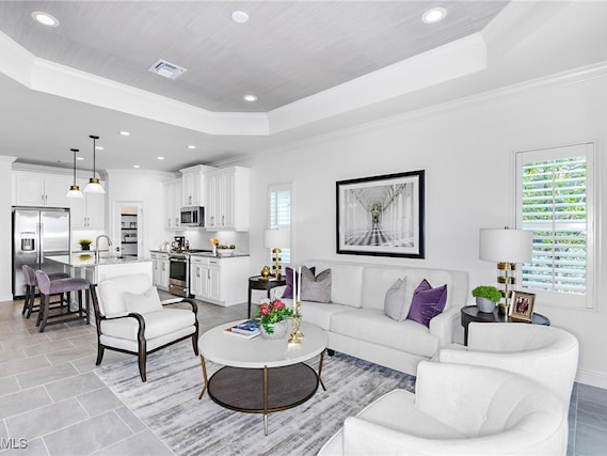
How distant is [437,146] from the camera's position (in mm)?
3919

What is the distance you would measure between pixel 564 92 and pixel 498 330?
240 cm

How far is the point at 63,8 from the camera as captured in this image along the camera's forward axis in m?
2.43

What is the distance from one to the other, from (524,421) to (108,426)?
2548 millimetres

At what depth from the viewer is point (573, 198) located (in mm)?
3077

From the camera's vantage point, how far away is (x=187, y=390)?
2.89m

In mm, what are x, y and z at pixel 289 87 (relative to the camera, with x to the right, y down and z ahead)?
(-163, -1624, 3895)

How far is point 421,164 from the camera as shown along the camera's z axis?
4052mm

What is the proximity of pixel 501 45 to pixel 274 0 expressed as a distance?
6.00ft

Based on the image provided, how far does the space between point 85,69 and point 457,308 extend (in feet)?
14.6

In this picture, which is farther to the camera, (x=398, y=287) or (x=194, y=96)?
(x=194, y=96)

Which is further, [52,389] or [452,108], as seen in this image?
[452,108]

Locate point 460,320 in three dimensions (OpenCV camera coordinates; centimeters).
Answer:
(154, 91, 336)

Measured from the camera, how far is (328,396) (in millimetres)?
2808

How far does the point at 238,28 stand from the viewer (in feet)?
9.00

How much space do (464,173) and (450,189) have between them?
0.71 feet

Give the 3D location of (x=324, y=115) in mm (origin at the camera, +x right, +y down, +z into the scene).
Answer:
(259, -1376, 4161)

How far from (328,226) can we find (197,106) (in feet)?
8.07

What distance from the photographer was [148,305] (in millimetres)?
3662

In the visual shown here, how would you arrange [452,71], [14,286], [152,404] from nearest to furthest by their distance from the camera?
[152,404] < [452,71] < [14,286]

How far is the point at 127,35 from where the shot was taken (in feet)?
9.20

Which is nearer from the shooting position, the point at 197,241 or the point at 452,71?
the point at 452,71

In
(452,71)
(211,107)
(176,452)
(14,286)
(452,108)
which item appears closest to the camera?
(176,452)
